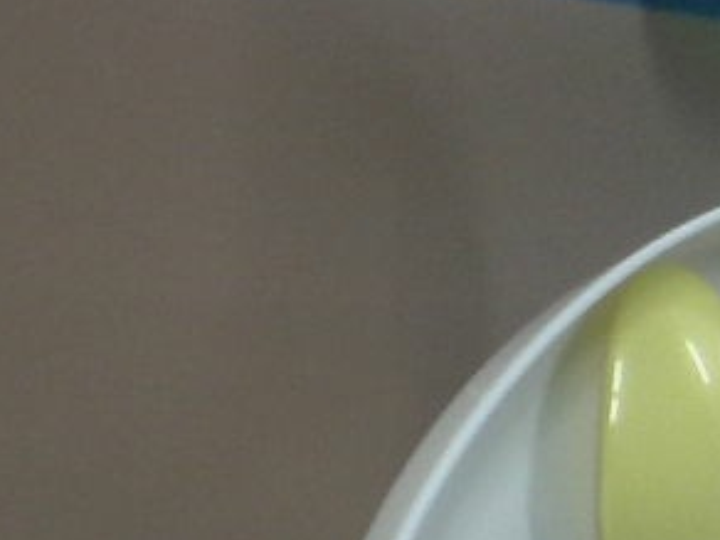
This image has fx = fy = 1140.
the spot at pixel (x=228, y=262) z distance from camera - 25.2 centimetres
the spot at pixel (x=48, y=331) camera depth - 23.6 centimetres
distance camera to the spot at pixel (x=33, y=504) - 23.7 centimetres
